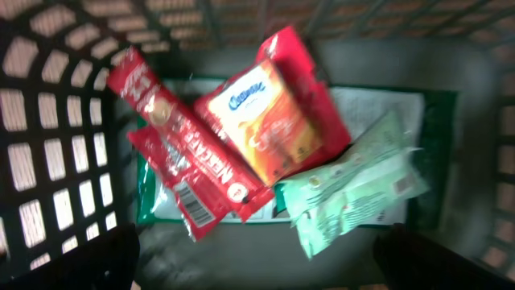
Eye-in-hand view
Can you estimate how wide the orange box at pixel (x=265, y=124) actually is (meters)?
0.051 m.

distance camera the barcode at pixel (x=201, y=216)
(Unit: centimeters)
22.2 cm.

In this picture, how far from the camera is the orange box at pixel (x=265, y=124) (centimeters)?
17.6 cm.

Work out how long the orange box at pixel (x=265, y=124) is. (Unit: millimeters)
71 mm.

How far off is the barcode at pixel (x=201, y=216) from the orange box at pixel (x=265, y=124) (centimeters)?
10.2 cm.

